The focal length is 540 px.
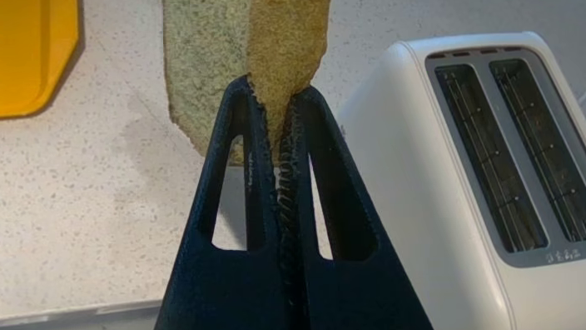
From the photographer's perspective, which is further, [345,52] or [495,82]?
[345,52]

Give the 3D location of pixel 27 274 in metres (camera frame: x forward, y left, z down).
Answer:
(0.422, 0.218, 0.091)

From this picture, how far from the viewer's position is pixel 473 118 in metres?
0.382

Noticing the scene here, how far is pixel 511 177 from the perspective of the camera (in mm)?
371

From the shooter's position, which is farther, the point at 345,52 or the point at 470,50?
the point at 345,52

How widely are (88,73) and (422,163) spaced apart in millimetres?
324

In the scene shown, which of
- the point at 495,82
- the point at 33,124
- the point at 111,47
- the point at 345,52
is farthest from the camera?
the point at 345,52

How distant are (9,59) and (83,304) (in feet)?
0.808

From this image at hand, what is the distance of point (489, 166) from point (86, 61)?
372 mm

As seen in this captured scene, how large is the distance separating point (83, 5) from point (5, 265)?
272 millimetres

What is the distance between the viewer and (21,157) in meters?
0.453

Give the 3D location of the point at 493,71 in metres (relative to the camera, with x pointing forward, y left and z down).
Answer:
(0.403, -0.142, -0.068)

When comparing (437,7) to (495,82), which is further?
(437,7)

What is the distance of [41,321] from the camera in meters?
0.417

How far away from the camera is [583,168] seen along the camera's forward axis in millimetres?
386

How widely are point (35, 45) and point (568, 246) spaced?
474mm

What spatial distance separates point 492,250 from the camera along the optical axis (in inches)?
13.57

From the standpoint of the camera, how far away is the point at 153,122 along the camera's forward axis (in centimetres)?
49.8

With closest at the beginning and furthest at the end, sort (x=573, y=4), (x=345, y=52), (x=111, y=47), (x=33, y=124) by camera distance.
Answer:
(x=33, y=124) < (x=111, y=47) < (x=345, y=52) < (x=573, y=4)

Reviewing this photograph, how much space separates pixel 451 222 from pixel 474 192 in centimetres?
2.4

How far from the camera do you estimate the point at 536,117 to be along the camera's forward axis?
1.299 feet

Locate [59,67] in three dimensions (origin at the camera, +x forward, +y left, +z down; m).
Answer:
(0.468, 0.217, -0.090)

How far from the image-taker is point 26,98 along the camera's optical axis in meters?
0.473
